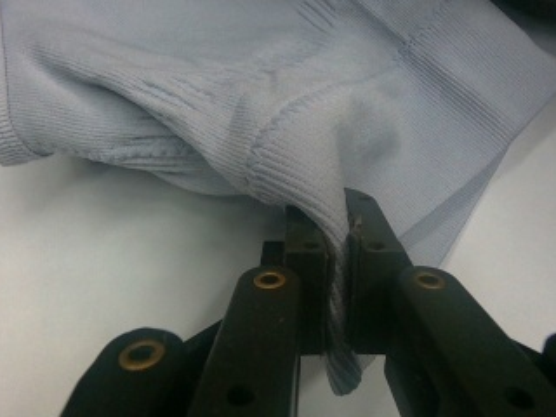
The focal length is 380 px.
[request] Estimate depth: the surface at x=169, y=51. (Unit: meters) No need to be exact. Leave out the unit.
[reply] 0.13
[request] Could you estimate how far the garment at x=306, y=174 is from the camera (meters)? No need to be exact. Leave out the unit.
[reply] 0.09
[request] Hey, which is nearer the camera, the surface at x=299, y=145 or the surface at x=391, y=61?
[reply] surface at x=299, y=145
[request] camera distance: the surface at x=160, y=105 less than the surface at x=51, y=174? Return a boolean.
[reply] True
